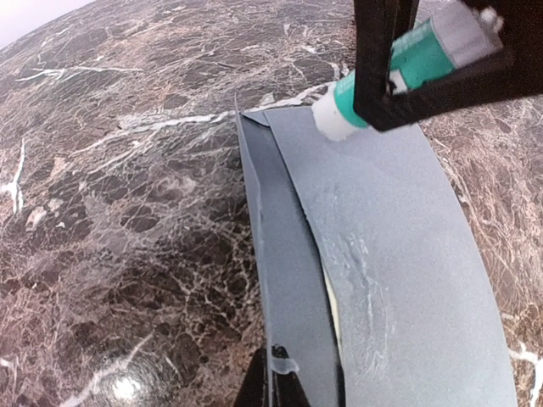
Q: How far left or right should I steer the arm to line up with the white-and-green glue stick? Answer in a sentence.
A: Compared with the fingertips, the white-and-green glue stick sits off to the side by 5.0 cm right.
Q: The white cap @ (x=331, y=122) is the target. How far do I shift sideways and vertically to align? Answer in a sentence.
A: Pointing the fingers straight at the white cap @ (x=331, y=122) calls for a shift of 2.5 cm right and 7.1 cm up.
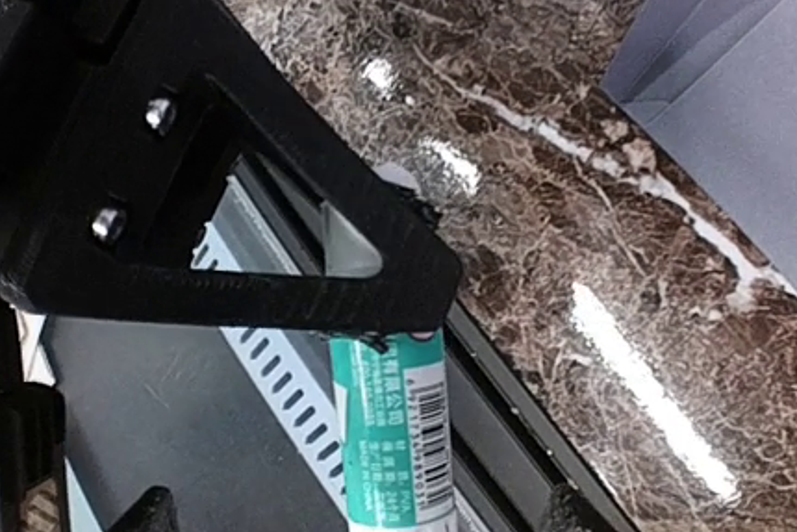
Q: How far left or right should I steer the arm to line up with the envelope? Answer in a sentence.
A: Compared with the fingertips, the envelope sits off to the side by 15.4 cm right.
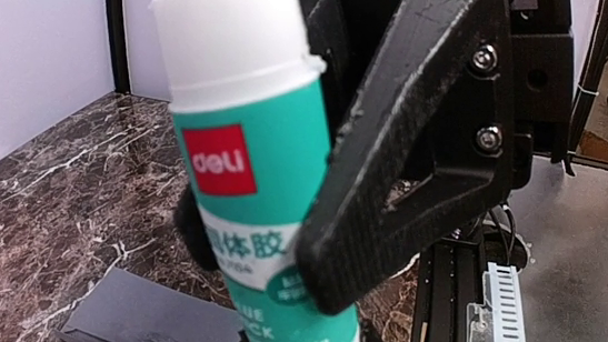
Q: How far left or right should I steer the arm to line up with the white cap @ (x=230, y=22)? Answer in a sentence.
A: Compared with the fingertips, the white cap @ (x=230, y=22) sits off to the side by 1.1 cm left.
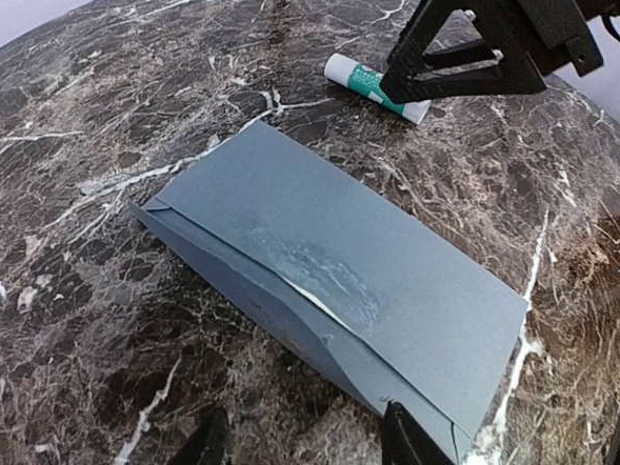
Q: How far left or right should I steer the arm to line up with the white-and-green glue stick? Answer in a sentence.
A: Compared with the fingertips, the white-and-green glue stick sits off to the side by 3.4 cm right.
